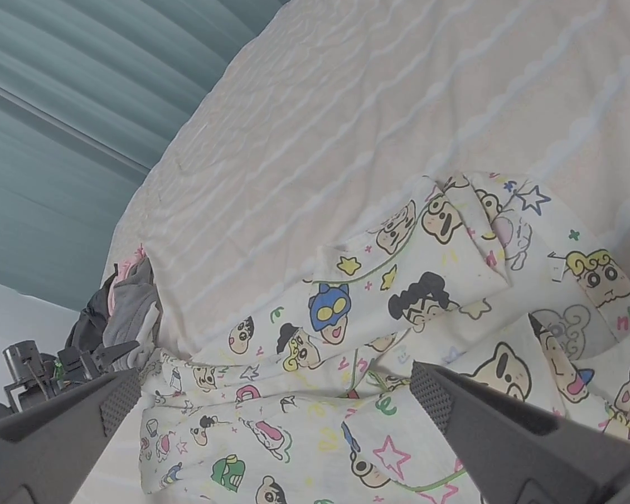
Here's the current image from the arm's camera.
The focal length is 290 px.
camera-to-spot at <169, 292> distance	54.0 cm.
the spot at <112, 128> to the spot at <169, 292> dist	127.3 cm.
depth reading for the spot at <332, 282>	26.3 cm.
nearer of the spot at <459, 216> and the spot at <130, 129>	The spot at <459, 216>.
